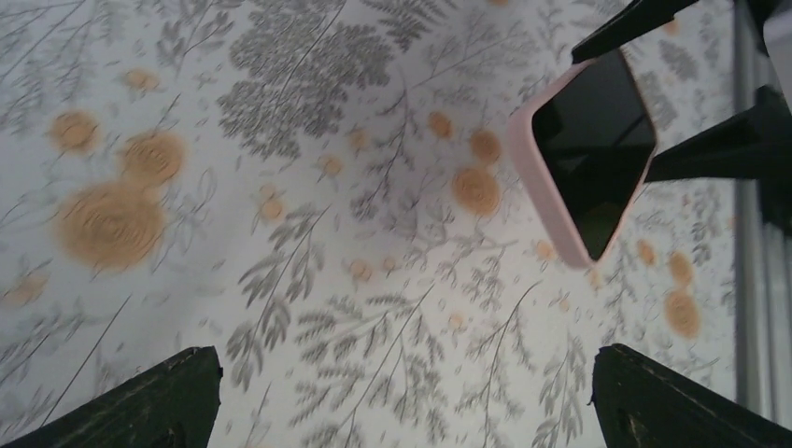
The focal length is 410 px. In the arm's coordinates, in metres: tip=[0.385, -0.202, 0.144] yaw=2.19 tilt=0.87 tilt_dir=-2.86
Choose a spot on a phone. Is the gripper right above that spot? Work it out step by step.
Phone: at (598, 140)
Spot straight below the gripper: (314, 375)
Offset right in the image ≈ 0.111 m
Offset up in the image ≈ 0.105 m
Image right, in the arm's axes = (cos(yaw), sin(yaw)) = (cos(2.19), sin(2.19)) = (-0.580, 0.814)
Image up, in the arm's axes = (-sin(yaw), cos(yaw)) = (-0.814, -0.580)
Move = offset right * image right + offset up * image up = 0.111 * (-0.580, 0.814) + 0.105 * (-0.814, -0.580) = (-0.150, 0.029) m
New position = tip + move = (0.385, -0.202) + (-0.150, 0.029) = (0.235, -0.173) m
Length of the move = sqrt((-0.150)^2 + 0.029^2) = 0.153 m
Lined up (within 0.02 m)? 0.153 >= 0.02, so no
